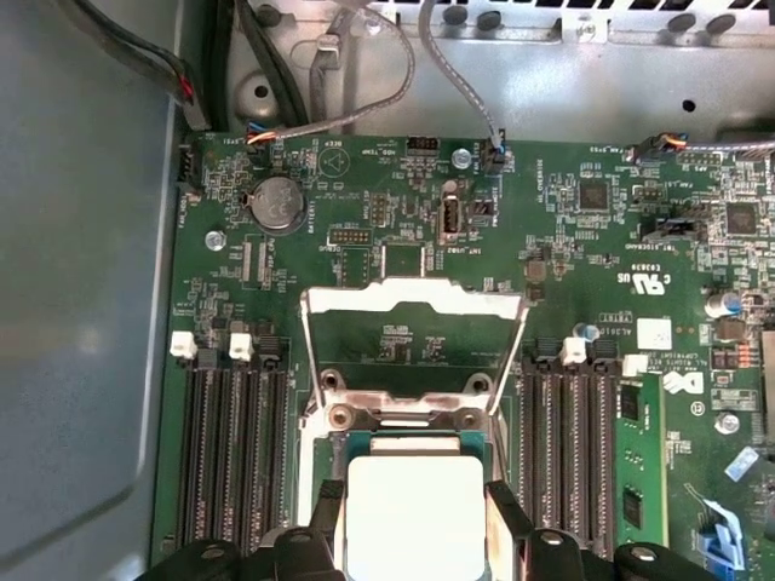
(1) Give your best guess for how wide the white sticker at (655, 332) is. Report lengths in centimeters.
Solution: 1.3 cm
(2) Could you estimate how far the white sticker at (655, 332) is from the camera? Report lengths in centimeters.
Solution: 18.1 cm
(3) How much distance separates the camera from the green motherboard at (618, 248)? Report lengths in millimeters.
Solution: 184 mm
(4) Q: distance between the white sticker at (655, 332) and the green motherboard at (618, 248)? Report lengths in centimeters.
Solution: 3.5 cm
